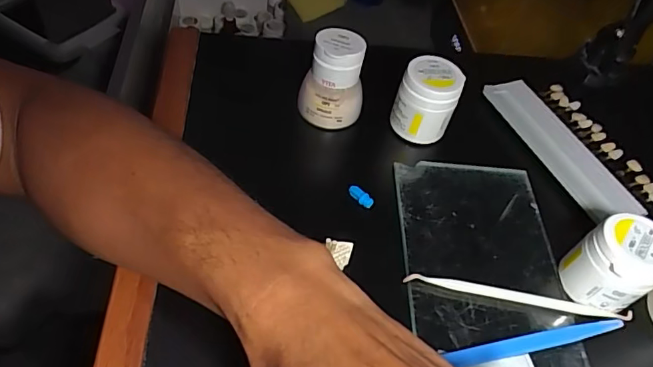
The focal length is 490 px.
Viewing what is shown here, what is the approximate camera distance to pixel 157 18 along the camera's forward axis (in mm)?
1013

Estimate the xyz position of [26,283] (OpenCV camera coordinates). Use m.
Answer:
(-0.665, 0.221, 1.075)

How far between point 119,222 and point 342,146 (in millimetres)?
193

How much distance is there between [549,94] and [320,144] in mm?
210

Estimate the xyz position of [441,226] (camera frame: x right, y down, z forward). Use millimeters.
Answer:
(78, 29, 335)

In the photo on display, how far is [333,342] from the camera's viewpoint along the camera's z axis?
0.600ft

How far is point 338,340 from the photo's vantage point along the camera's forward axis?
18.4cm

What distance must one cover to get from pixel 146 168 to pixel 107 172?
26 millimetres

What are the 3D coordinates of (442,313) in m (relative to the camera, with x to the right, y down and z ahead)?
(0.069, 0.078, 0.297)

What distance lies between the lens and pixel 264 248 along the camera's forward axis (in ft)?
0.712

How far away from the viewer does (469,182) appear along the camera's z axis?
0.365m

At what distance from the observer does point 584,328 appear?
29.6cm

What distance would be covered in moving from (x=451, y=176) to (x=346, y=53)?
0.118 meters

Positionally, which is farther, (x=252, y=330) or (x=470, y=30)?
(x=470, y=30)

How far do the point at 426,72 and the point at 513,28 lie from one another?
16.68 inches

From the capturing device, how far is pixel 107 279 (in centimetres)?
109.9

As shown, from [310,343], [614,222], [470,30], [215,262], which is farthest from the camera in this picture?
[470,30]

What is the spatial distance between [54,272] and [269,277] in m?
1.081

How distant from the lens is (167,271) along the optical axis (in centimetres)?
23.5

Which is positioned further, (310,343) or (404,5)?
(404,5)

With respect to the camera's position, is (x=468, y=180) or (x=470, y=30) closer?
(x=468, y=180)

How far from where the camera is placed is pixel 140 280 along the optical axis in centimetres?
28.1

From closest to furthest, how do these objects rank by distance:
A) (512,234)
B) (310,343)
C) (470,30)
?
(310,343), (512,234), (470,30)
